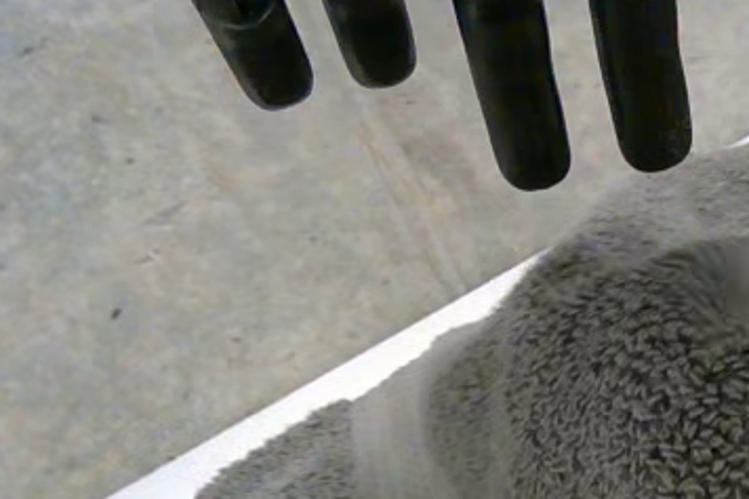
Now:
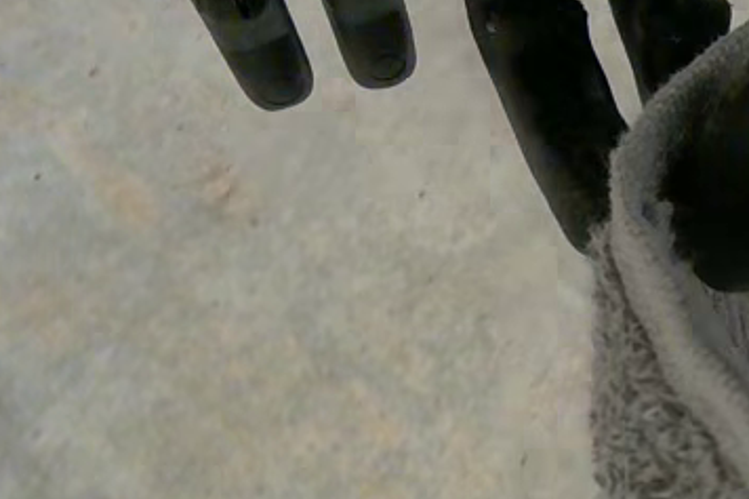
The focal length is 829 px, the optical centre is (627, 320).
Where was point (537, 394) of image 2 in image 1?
[156, 234]
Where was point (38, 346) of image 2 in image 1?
out of view
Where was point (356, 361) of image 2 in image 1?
out of view
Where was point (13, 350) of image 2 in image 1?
out of view
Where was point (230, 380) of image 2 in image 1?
out of view
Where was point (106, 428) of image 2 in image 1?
out of view
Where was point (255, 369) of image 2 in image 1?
out of view
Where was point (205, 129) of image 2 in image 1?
out of view
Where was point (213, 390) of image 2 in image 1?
out of view
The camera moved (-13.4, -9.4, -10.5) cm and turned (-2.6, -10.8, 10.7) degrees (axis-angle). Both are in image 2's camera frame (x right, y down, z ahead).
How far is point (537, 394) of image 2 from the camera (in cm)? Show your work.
In image 1: (156, 234)
Lens distortion: small
With the camera's turn undone = (156, 234) rotated by (2.6, 10.8, -10.7) degrees = (333, 273)
Parallax in x = 333 - 537 = -204 px
Pixels from centre = 333 - 627 = -294 px
Depth = (focal length * move right - pixels from centre * move ahead) / parallax = (829 * (-13.4) - (-294) * (-10.5)) / (-204) = (-11108.6 - 3087) / (-204) = -14195.6 / (-204) = 69.6 cm
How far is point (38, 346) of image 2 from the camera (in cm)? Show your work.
In image 1: out of view, so can't triangulate
Depth by eye: about 56.5 cm
